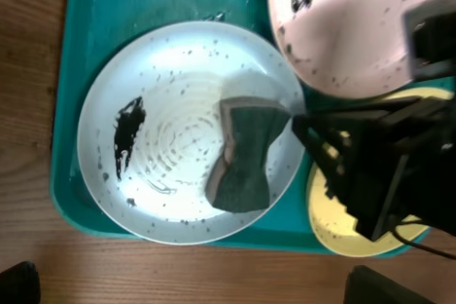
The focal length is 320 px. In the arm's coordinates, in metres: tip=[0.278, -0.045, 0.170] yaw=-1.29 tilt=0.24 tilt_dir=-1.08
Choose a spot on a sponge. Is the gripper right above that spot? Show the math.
Sponge: pixel (248, 151)
Where the gripper would land: (141, 124)
Error right in the picture ≈ 0.081 m
Error up in the picture ≈ -0.018 m
Picture right, in the arm's axes = (cos(yaw), sin(yaw)) = (cos(-1.29), sin(-1.29)) = (0.277, -0.961)
Picture up, in the arm's axes = (-sin(yaw), cos(yaw)) = (0.961, 0.277)
Move = error right × picture right + error up × picture up = 0.081 × (0.277, -0.961) + (-0.018) × (0.961, 0.277) = (0.005, -0.083) m
Target = tip + move = (0.278, -0.045) + (0.005, -0.083) = (0.283, -0.128) m
Length of the move = √(0.005² + (-0.083)²) = 0.083 m
Lined up (within 0.02 m)? 0.083 ≥ 0.02, so no
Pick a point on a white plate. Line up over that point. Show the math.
White plate: pixel (337, 40)
Where the gripper would land: (141, 124)
Error right in the picture ≈ 0.163 m
Error up in the picture ≈ 0.064 m
Picture right, in the arm's axes = (cos(yaw), sin(yaw)) = (cos(-1.29), sin(-1.29)) = (0.277, -0.961)
Picture up, in the arm's axes = (-sin(yaw), cos(yaw)) = (0.961, 0.277)
Move = error right × picture right + error up × picture up = 0.163 × (0.277, -0.961) + 0.064 × (0.961, 0.277) = (0.107, -0.139) m
Target = tip + move = (0.278, -0.045) + (0.107, -0.139) = (0.385, -0.184) m
Length of the move = √(0.107² + (-0.139)²) = 0.175 m
Lined up before moving (within 0.02 m)? 0.175 ≥ 0.02, so no
